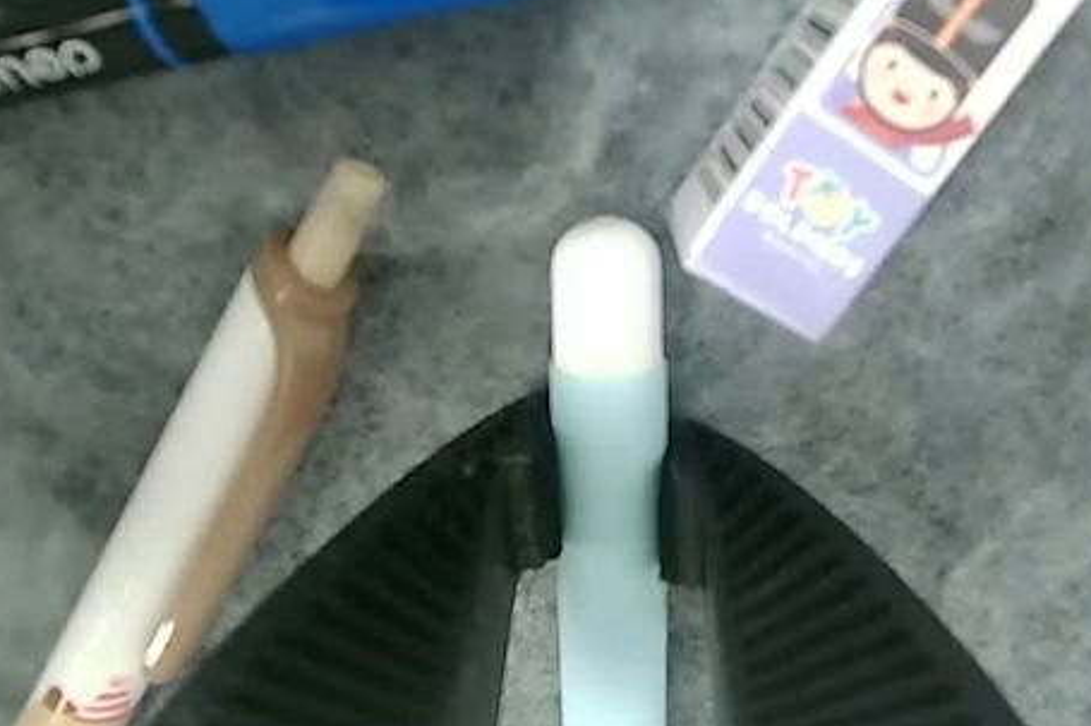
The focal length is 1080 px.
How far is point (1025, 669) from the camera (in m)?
0.129
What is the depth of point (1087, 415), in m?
0.119
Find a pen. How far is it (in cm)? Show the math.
Pixel: (260, 389)
Opposite edges: (143, 479), (256, 537)
Size in pixels = √((256 − 143)² + (537 − 479)²) = 127 px
Real size ≈ 1.2 cm
Depth = focal length × real size ÷ size in pixels = 1080 × 1.2 ÷ 127 = 10.2 cm
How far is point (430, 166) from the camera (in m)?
0.107
